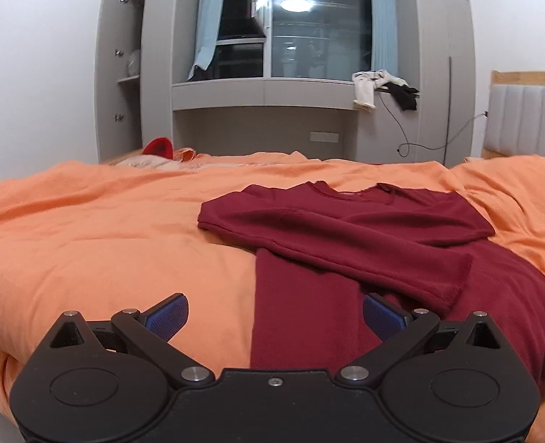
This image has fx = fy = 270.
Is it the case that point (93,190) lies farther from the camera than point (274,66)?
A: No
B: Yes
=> A: No
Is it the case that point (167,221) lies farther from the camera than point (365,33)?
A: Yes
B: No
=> B: No
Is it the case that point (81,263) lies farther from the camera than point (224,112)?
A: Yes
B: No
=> B: No
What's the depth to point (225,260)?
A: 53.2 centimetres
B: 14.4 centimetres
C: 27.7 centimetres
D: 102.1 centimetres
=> C: 27.7 centimetres
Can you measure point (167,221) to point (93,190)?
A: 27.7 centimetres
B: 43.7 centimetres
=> A: 27.7 centimetres
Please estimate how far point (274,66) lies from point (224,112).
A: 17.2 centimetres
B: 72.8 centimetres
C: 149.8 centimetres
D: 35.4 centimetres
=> B: 72.8 centimetres
